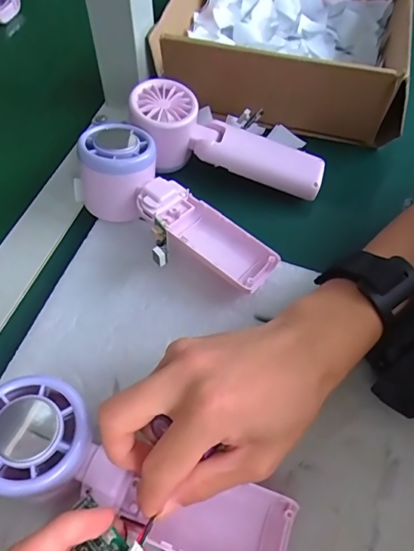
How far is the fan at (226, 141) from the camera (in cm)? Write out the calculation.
Edge pixels: (128, 98), (316, 197)
True size ≈ 17.7 cm
Apparent size = √((316 - 128)² + (197 - 98)²) = 212 px
Focal length ≈ 440 px
Depth = focal length · true size / apparent size = 440 · 17.7 / 212 = 36.7 cm
